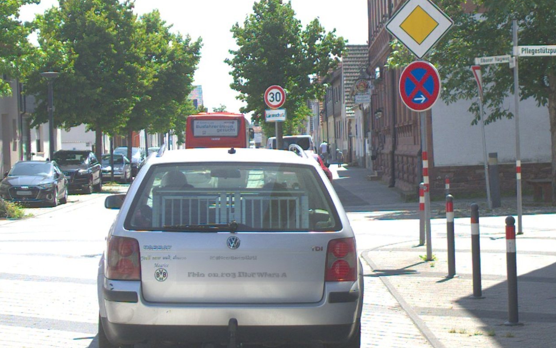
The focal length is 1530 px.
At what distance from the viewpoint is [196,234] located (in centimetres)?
902

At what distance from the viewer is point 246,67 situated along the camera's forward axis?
136 ft

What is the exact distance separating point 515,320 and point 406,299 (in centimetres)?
208

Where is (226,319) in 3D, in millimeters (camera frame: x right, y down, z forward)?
(-299, 843, 8922)

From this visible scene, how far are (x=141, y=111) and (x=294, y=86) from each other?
84.0 ft

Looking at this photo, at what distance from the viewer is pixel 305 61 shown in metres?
41.2

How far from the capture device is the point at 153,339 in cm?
896

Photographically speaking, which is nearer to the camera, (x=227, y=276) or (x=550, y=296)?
(x=227, y=276)

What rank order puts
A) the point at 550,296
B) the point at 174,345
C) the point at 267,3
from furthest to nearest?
the point at 267,3, the point at 550,296, the point at 174,345

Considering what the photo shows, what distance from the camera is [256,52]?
40.7 m

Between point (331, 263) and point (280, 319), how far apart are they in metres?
0.47

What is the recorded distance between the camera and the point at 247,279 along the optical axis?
8.98 m

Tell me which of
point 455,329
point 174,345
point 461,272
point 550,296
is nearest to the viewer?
point 174,345

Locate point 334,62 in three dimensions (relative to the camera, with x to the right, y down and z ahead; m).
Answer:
(1.51, -2.96, 40.89)

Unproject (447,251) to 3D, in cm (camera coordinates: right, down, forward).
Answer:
(214, 98, 1931)

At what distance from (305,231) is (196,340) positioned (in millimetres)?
927

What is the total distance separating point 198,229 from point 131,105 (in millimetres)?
55783

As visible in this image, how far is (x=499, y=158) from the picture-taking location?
1576 inches

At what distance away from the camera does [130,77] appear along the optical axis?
65138 millimetres

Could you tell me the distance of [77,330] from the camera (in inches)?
484

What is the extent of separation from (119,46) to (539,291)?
49.8 metres

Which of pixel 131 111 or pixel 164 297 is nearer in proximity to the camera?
pixel 164 297

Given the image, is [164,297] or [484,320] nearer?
[164,297]
